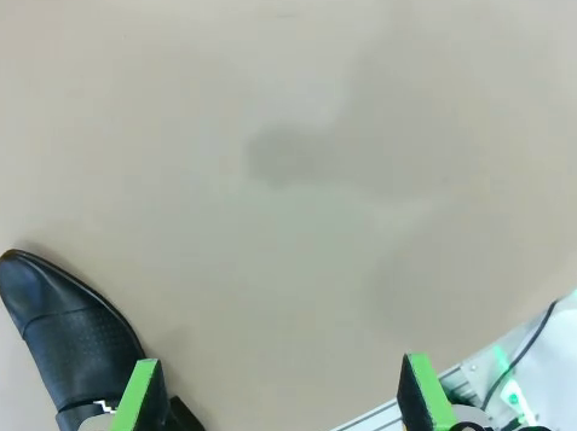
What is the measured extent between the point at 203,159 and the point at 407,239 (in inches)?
6.28

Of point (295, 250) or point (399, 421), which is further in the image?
point (399, 421)

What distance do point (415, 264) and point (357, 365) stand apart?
0.104 meters

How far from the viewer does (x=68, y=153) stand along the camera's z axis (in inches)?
12.36

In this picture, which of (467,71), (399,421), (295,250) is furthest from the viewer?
(399,421)

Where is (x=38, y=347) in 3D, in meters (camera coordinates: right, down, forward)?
(-0.211, 0.109, 0.316)

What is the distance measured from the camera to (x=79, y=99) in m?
0.299

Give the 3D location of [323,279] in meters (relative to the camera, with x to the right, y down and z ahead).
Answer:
(0.027, 0.049, 0.333)

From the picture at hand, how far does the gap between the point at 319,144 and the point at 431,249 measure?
11.5cm

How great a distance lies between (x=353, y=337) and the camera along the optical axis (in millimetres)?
349

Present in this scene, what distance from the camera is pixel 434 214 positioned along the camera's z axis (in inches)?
12.21

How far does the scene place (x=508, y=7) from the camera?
257 mm

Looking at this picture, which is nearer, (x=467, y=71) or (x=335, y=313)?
(x=467, y=71)

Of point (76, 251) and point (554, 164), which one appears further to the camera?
point (76, 251)

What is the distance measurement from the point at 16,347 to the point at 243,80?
35.7 centimetres

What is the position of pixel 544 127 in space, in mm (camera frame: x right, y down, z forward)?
(189, -67, 282)

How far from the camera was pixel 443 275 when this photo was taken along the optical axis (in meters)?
0.326

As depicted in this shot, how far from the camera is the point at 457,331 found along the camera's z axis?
341 mm

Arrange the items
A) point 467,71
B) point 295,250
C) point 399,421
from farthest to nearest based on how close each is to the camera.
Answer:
point 399,421
point 295,250
point 467,71

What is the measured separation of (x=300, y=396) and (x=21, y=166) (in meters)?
0.318

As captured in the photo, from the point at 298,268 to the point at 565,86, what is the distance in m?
0.248

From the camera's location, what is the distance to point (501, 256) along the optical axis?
0.317 meters

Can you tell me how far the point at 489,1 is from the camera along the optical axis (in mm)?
257
